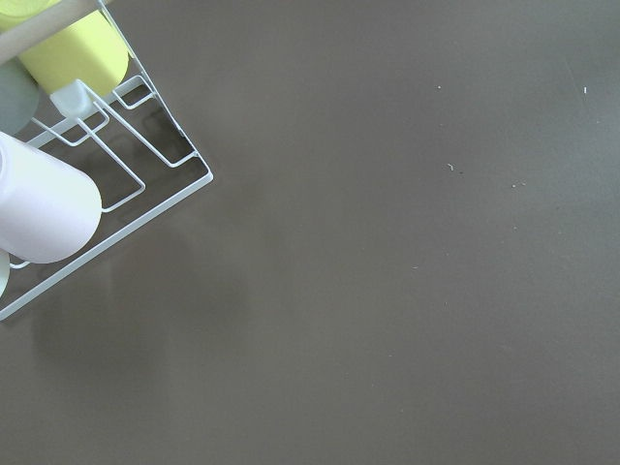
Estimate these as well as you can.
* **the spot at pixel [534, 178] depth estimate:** 0.427 m
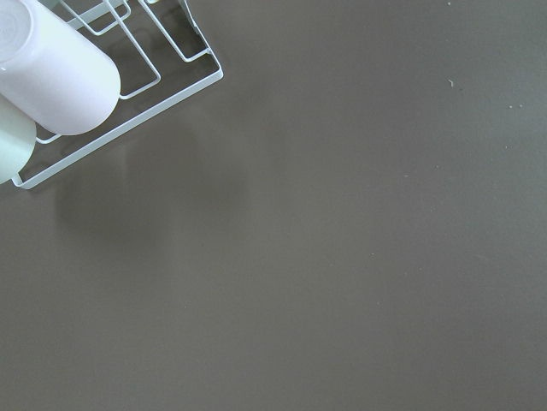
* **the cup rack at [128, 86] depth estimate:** 0.402 m
